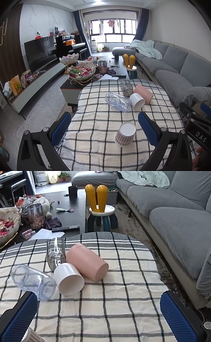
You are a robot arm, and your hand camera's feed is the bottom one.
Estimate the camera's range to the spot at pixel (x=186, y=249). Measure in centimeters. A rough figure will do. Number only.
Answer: 73
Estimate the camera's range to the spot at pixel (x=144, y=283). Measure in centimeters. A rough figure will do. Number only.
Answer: 42
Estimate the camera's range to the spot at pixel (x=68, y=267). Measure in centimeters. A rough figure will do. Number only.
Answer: 38
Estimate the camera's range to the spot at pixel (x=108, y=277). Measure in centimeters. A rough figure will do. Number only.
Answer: 44
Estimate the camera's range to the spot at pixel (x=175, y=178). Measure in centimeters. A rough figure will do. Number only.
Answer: 162
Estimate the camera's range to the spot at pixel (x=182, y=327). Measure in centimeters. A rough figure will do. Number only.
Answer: 8
